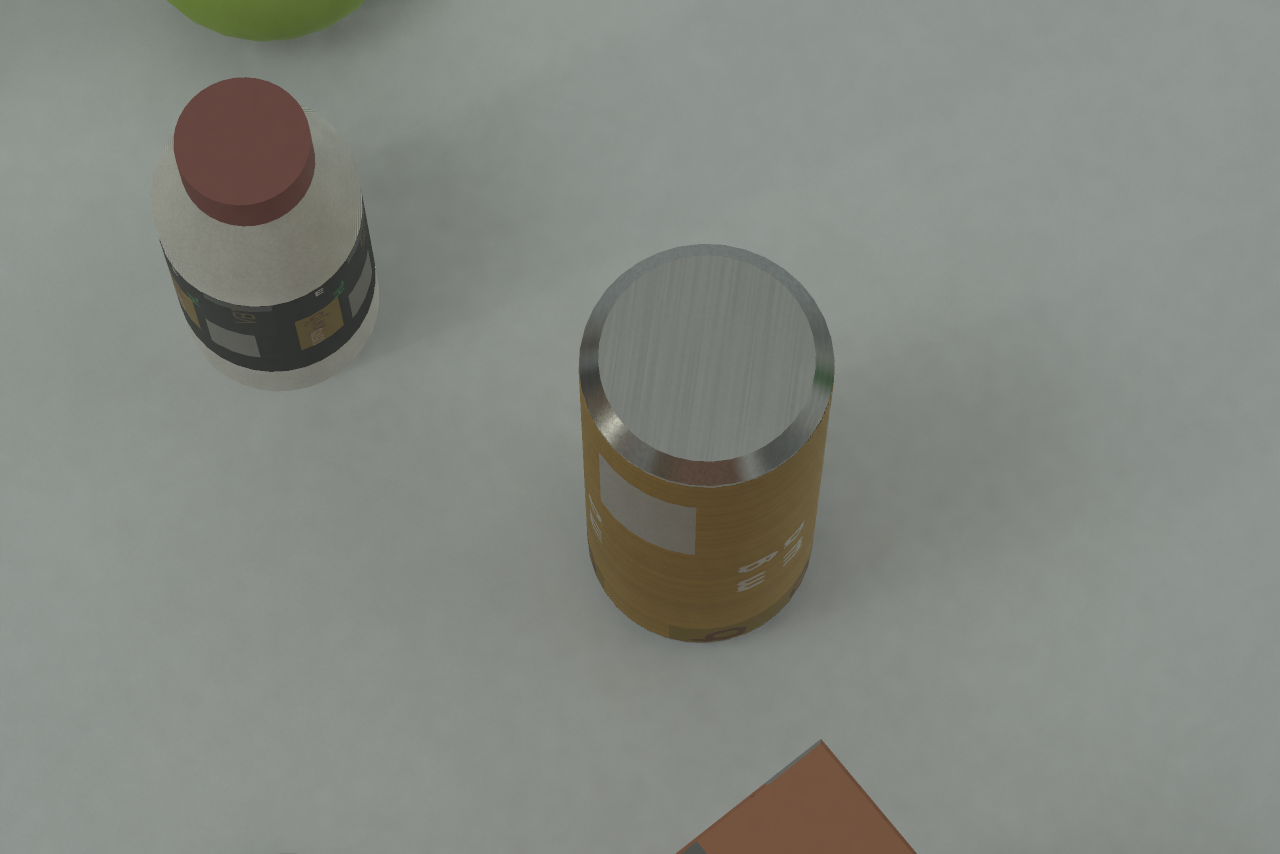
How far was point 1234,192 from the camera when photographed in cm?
101.8

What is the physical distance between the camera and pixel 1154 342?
3.302 ft

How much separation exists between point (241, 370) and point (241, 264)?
0.067 m

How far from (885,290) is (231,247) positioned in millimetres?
172

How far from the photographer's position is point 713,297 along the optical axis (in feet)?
2.849

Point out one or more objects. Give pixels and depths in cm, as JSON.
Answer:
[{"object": "can", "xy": [703, 439], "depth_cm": 85.9}]

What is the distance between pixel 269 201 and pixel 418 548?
0.381ft

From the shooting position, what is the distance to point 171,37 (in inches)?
40.61

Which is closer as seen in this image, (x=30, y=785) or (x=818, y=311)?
(x=818, y=311)

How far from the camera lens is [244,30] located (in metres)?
0.999

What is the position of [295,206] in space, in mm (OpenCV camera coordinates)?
(-76, -49, 923)

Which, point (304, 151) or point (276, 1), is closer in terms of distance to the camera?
point (304, 151)

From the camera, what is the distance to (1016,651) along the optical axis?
98.3 cm

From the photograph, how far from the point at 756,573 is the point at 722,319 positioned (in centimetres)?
8.7

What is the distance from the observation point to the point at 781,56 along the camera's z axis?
1.030m

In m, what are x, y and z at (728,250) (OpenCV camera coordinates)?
(0.018, -0.037, 0.874)

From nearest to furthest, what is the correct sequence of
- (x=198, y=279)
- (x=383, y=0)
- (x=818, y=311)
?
(x=818, y=311) → (x=198, y=279) → (x=383, y=0)

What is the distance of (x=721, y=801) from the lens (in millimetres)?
972
